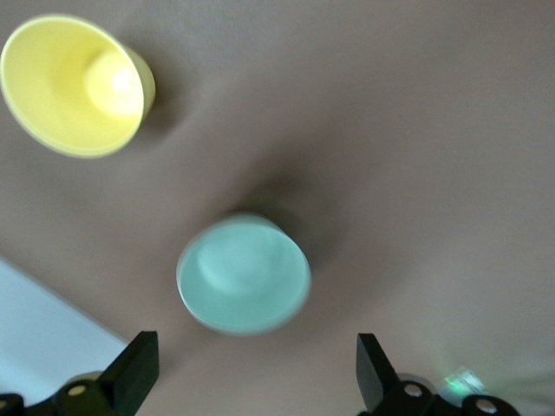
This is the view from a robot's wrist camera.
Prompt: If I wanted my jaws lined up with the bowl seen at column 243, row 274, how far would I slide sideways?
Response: Left 0.027 metres.

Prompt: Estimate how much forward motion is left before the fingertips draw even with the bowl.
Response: 0.174 metres.

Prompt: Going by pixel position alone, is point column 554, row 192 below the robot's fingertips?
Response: No.

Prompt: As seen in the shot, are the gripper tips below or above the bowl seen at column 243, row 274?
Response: Below.

